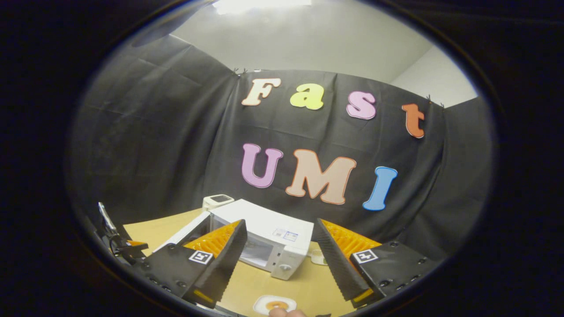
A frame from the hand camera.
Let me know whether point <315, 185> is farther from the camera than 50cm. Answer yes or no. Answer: Yes.
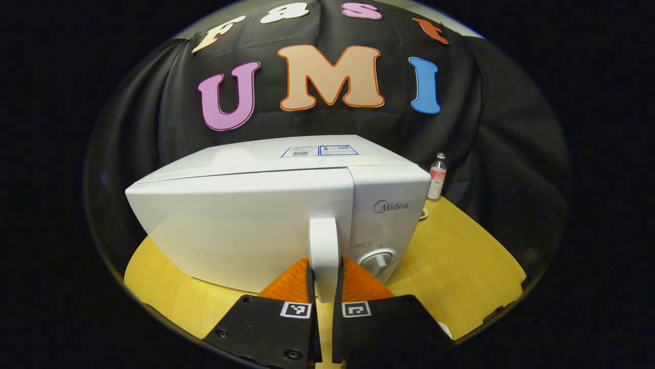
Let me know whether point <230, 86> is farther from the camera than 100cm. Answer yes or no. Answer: No.
